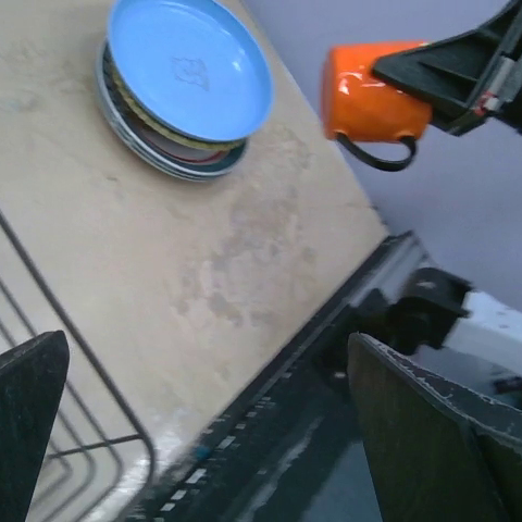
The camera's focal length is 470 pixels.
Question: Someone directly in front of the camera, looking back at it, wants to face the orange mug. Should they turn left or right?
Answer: Left

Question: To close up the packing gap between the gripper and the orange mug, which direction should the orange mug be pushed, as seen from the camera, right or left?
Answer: Left

